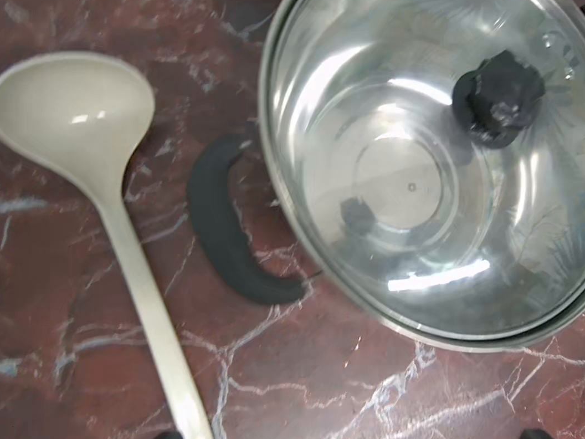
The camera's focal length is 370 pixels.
how far away is the surface at (87, 328) from the camera in this shot
In mm, please.
286 mm
At which pixel can you see the spoon, and how far away, in mm?
(142, 273), 284 mm
how far apart the surface at (337, 355) and the surface at (378, 156)
In mm, please.
167 mm
